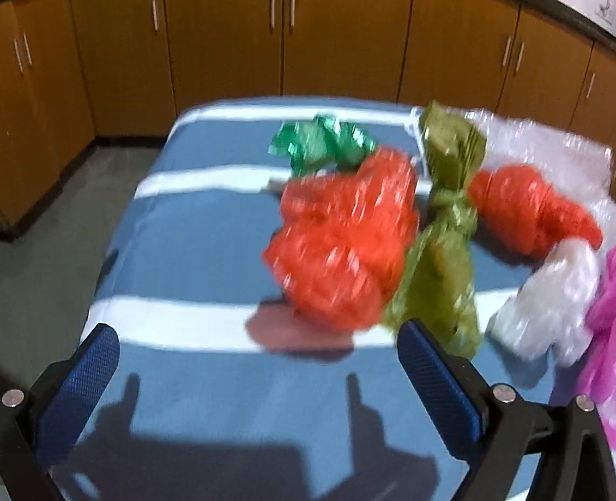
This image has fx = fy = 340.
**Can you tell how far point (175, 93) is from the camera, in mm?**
995 mm.

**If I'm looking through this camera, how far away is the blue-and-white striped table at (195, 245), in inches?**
8.2 in.

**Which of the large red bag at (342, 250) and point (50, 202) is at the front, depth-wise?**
The large red bag at (342, 250).

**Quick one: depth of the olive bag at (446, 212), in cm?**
21.4 cm.

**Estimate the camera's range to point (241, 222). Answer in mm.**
226 mm.

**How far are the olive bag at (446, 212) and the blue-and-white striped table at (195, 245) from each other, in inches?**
6.6 in.

